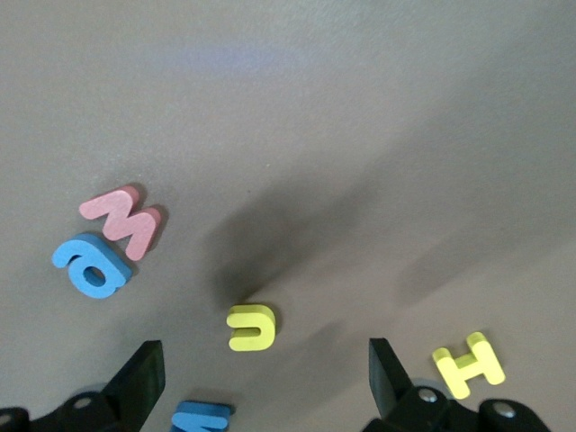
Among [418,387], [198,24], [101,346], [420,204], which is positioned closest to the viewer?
[418,387]

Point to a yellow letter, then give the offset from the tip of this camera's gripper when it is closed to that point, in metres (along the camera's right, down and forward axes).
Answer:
(250, 327), offset (-0.010, -0.001, 0.022)

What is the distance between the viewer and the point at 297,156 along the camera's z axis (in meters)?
0.158

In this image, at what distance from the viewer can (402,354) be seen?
0.630 ft

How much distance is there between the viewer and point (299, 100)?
5.91 inches

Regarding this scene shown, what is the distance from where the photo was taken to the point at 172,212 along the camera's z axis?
16.6cm

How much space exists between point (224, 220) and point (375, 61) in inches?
3.84

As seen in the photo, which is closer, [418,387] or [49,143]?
[418,387]

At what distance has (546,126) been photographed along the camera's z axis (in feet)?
0.503

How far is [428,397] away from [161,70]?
0.156 m

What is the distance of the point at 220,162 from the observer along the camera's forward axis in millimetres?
159

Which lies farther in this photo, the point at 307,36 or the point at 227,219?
the point at 227,219

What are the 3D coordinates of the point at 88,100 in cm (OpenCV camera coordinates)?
(-8.8, -5.1, 15.0)

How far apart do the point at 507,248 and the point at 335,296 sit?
0.089 meters

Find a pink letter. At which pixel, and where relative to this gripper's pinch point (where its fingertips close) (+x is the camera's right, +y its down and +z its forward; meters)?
(121, 220), offset (-0.067, -0.058, -0.004)

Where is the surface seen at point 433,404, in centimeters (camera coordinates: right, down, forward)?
(4.1, 5.4, 9.9)

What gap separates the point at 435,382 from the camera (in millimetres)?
198

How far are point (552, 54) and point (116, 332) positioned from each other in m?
0.246

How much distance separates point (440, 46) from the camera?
0.143 m
